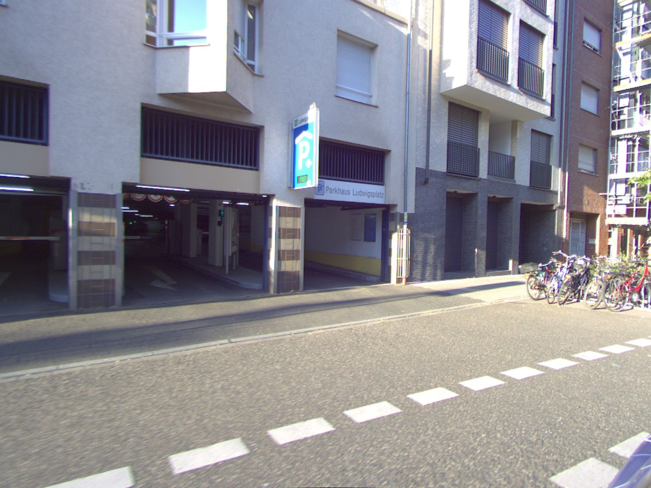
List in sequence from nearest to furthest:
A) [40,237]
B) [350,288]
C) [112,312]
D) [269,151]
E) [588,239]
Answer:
[112,312], [269,151], [350,288], [40,237], [588,239]

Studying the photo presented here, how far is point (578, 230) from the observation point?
19424 millimetres

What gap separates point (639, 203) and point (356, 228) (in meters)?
14.6

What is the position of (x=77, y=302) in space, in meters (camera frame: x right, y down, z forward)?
(-4.41, 0.99, 7.28)

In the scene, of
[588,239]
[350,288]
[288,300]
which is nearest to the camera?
[288,300]

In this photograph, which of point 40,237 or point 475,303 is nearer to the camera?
point 475,303

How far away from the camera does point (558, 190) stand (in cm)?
1695

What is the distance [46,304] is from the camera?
758 centimetres

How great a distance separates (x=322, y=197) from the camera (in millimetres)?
10391

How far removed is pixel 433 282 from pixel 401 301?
340 centimetres

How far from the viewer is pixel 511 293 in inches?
408

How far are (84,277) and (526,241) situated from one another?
17.5 metres

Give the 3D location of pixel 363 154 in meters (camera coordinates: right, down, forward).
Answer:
(1.25, -2.84, 13.28)

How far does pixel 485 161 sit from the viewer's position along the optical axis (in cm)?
1393

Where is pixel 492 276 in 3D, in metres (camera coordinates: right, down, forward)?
(5.79, 1.08, 13.90)

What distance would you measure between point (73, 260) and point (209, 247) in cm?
683

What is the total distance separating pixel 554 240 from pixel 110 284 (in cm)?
1702

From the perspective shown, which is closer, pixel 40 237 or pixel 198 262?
pixel 40 237

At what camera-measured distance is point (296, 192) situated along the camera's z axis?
384 inches

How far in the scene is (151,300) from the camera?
8.19 metres

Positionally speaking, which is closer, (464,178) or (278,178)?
(278,178)

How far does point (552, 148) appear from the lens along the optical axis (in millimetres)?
16685

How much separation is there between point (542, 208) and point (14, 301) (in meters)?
18.6
